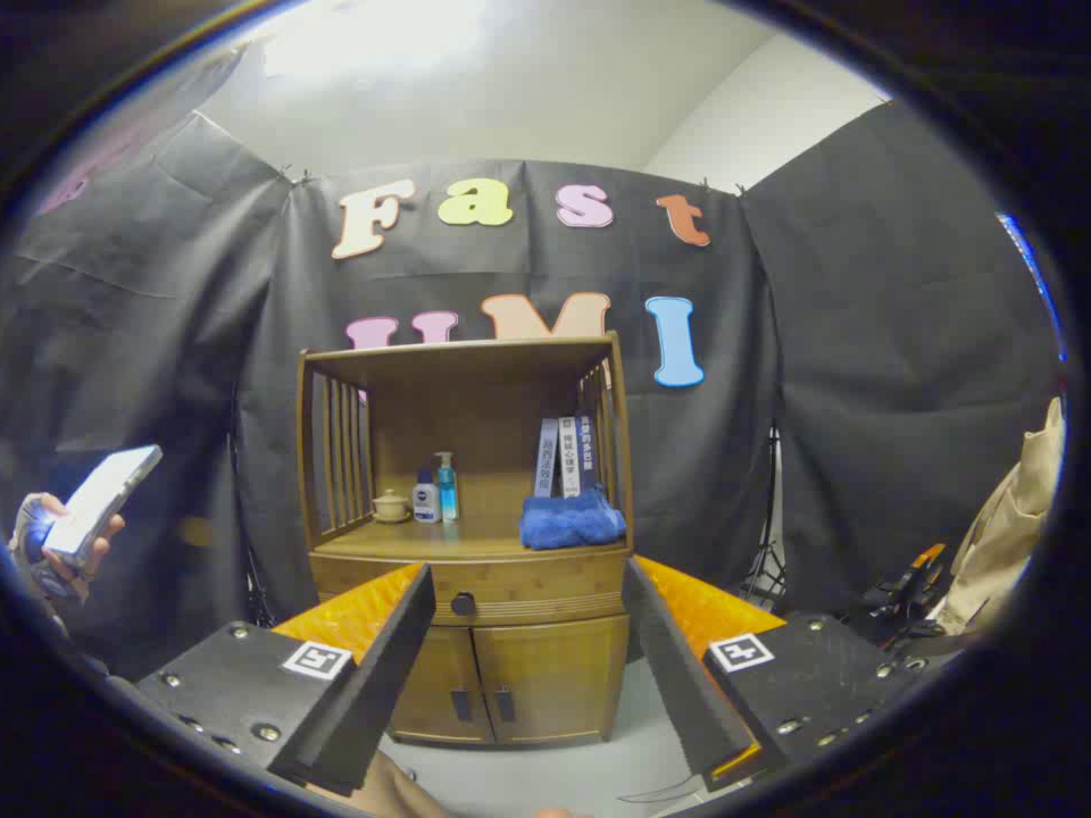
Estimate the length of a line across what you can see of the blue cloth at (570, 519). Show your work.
True size ≈ 16.6 cm
Edge pixels: (520, 527), (619, 512)
Size in pixels = √((619 − 520)² + (527 − 512)²) = 100 px
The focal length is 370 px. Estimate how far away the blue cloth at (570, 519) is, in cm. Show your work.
Distance = focal length × true size ÷ size in pixels = 370 × 16.6 ÷ 100 = 61.4 cm
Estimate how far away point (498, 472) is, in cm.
93.9
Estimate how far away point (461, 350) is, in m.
0.62
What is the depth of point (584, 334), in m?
0.98
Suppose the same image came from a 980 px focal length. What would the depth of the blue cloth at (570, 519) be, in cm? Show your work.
Distance = focal length × true size ÷ size in pixels = 980 × 16.6 ÷ 100 = 162.7 cm
